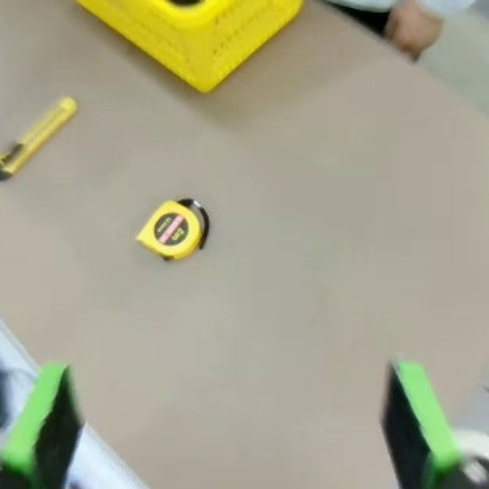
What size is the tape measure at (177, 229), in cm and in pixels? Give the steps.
Actual size ~ 7.2 cm
Endpoints: (160, 255), (197, 203)
Apparent size = sqrt((197 - 160)**2 + (255 - 203)**2) = 64 px
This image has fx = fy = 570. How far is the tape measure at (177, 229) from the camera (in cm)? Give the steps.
Depth = focal length * actual size / apparent size = 570 * 7.2 / 64 = 64.1 cm
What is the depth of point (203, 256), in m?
0.625
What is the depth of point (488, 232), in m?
0.614
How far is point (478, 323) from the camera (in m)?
0.574
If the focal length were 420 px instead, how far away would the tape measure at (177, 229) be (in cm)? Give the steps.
Depth = focal length * actual size / apparent size = 420 * 7.2 / 64 = 47.2 cm
